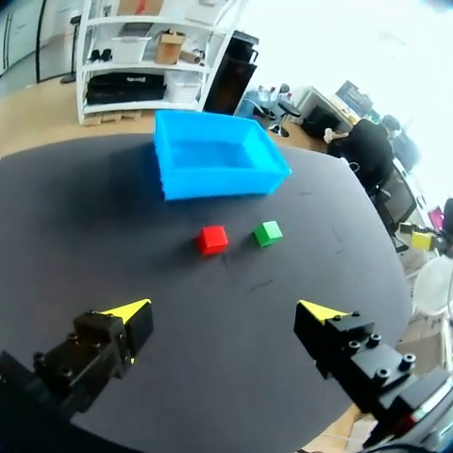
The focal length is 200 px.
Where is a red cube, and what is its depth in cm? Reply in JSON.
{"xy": [212, 239], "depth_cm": 26.6}
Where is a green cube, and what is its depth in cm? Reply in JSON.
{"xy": [268, 233], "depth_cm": 30.3}
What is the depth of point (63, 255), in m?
0.20
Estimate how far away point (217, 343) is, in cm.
22.6
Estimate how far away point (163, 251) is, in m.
0.26
